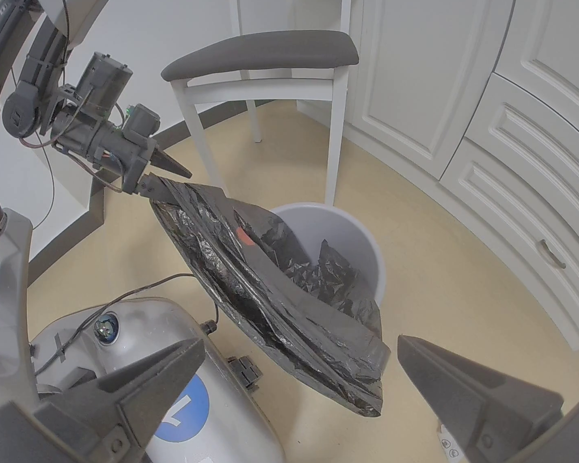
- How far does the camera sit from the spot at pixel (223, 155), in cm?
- About 86.1 cm.
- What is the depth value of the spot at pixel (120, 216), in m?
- Roughly 0.732 m from the viewpoint.
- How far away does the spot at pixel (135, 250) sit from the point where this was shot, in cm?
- I'd say 63.1 cm.
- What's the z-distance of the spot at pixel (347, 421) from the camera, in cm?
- Close to 33.8 cm.
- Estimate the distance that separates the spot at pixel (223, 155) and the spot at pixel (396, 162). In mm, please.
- Approximately 700 mm.
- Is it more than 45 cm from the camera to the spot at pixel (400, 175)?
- yes
